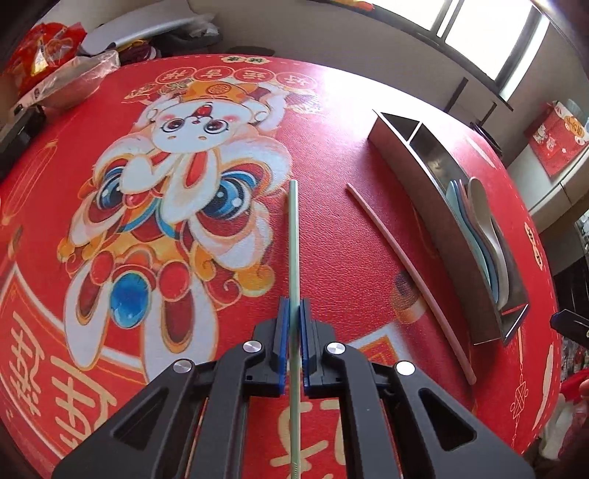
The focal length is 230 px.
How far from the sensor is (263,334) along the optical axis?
90 mm

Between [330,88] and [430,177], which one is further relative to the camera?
[330,88]

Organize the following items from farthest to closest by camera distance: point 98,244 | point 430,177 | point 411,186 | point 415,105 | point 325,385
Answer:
point 415,105 → point 411,186 → point 430,177 → point 98,244 → point 325,385

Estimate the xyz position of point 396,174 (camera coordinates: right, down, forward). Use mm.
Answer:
(115, -78, 225)

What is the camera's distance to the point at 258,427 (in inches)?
3.99

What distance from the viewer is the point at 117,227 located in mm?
140

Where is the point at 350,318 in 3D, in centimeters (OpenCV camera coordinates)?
(3.9, 4.9, 14.5)

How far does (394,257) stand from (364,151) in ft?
0.44

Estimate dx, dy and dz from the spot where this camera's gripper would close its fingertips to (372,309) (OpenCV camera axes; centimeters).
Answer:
(5.7, 1.1, 2.0)

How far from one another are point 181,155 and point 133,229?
0.283 ft

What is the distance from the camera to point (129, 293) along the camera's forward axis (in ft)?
0.40

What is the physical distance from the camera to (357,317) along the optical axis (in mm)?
146

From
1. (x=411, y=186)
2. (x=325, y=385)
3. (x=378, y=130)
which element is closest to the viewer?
(x=325, y=385)

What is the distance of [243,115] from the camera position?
0.752 feet

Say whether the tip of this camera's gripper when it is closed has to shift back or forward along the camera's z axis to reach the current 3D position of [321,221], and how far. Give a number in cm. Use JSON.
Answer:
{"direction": "forward", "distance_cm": 4.7}

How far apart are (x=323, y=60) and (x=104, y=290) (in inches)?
49.12

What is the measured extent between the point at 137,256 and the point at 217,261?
0.06 meters

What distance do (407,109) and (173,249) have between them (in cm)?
46.6

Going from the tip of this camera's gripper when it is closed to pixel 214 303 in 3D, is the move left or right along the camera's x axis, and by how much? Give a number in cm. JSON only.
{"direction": "left", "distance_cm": 4.9}

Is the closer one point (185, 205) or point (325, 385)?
point (325, 385)

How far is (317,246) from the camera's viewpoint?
166 millimetres

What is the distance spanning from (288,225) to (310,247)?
24 millimetres

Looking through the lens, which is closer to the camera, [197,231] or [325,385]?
[325,385]

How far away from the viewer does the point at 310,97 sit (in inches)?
11.07

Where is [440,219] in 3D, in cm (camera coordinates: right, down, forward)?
(13.7, -2.4, 17.7)

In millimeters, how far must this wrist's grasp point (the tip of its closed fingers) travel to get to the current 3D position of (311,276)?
30

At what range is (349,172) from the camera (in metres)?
0.21
